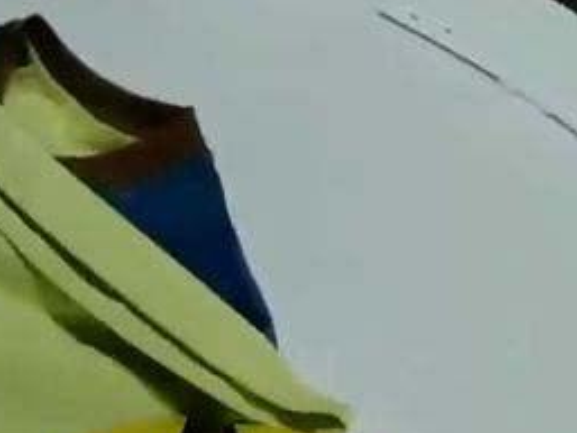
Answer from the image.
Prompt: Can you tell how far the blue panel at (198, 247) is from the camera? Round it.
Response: 16 centimeters

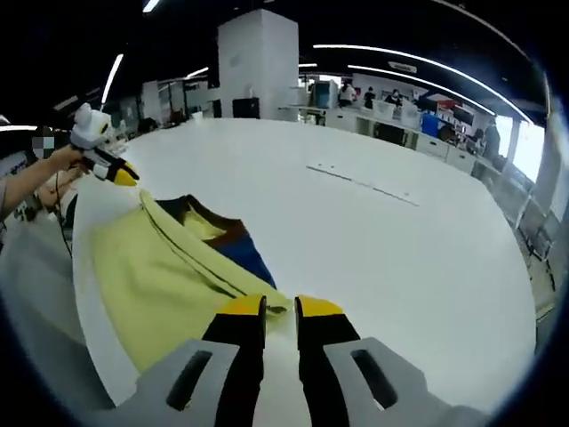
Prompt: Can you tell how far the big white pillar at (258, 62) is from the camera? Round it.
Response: 214 centimeters

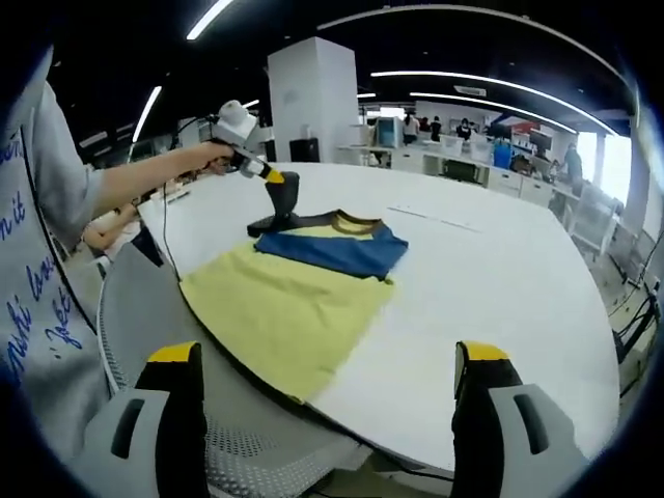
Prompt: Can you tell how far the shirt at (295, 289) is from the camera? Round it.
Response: 37 centimeters

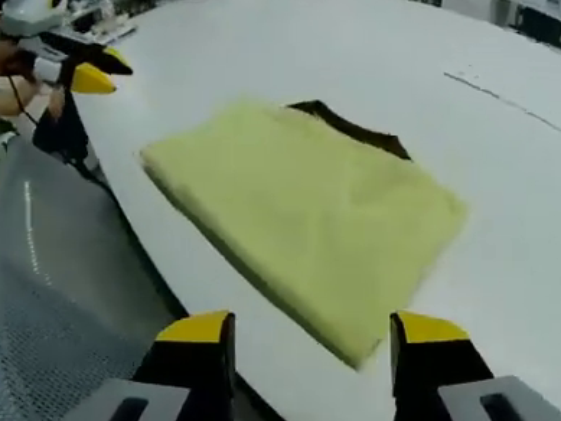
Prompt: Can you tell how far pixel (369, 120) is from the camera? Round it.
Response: 40 centimeters

